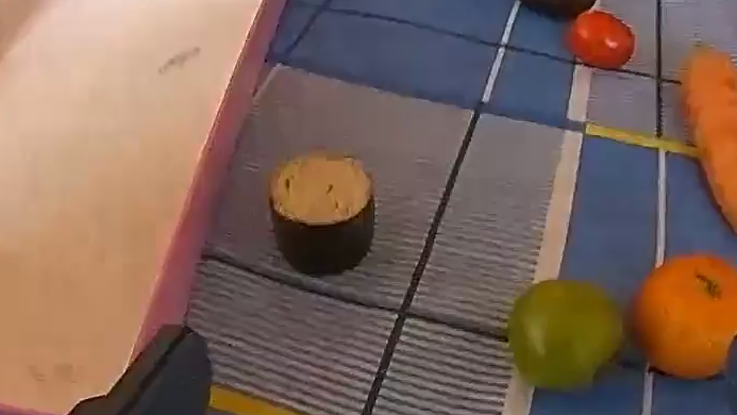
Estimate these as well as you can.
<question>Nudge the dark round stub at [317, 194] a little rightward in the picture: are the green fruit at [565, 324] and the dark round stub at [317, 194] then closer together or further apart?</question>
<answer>closer together</answer>
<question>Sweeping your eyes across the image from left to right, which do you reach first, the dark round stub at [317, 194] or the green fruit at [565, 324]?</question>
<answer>the dark round stub</answer>
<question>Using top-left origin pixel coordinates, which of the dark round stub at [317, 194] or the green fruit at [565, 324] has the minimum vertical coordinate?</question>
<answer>the dark round stub</answer>
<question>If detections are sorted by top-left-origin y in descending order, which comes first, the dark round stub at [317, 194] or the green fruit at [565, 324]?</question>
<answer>the green fruit</answer>
